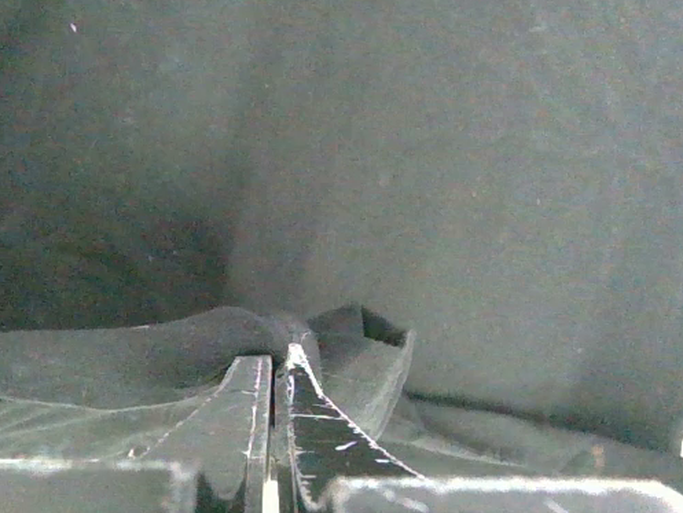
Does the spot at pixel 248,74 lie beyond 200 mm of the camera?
Yes
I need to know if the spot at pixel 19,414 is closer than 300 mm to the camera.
Yes
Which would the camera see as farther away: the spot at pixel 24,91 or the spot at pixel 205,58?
The spot at pixel 205,58
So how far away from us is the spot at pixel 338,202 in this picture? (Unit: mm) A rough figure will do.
328 mm
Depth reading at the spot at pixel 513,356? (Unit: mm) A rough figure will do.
426 mm
